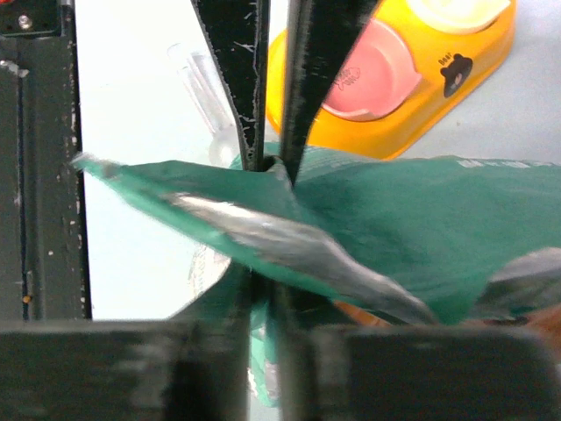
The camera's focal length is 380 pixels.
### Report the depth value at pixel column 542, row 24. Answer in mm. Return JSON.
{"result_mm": 527}

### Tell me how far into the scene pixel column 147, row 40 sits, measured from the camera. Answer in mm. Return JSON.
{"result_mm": 454}

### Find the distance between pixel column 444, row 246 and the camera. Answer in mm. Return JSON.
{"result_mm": 109}

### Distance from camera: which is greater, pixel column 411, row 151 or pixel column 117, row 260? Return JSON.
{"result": "pixel column 411, row 151"}

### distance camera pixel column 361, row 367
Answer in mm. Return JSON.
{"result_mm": 32}

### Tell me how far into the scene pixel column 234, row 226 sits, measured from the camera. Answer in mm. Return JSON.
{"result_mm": 85}

